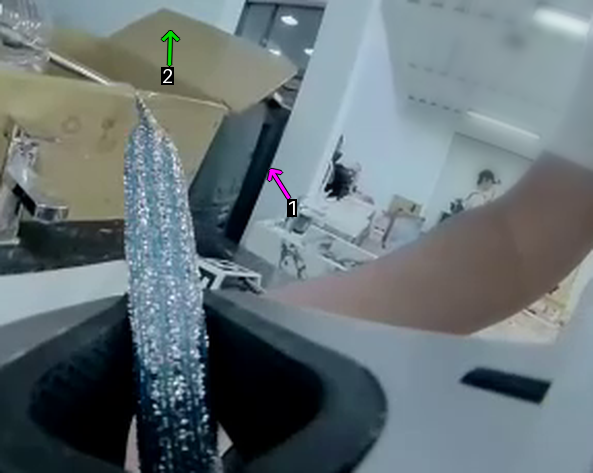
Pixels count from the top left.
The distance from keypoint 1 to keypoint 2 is 40 in.
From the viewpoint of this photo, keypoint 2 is 30 in away.
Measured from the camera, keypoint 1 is 67 in away.
